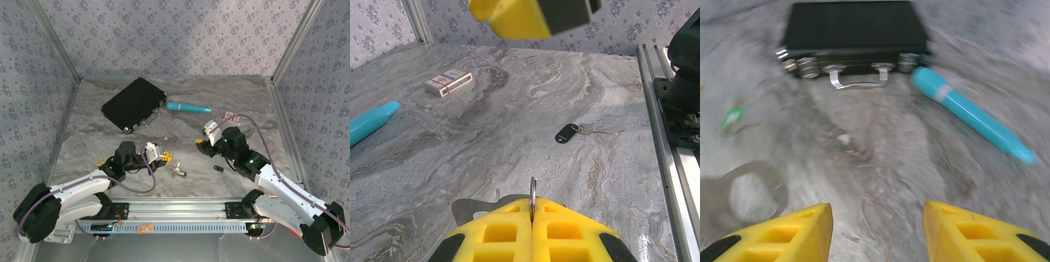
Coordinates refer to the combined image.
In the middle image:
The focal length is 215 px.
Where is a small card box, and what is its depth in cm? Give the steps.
Location: (448, 82)
Edges: (429, 91), (470, 72)
Size in the image = √((470 - 429)² + (91 - 72)²) = 45 px
True size ≈ 9.6 cm
Distance from the camera = focal length · true size / size in the image = 215 · 9.6 / 45 = 45.9 cm
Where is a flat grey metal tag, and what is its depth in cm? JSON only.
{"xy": [473, 208], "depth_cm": 25.5}
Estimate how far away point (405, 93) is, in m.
0.46
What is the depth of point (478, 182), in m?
0.28
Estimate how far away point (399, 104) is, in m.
0.40
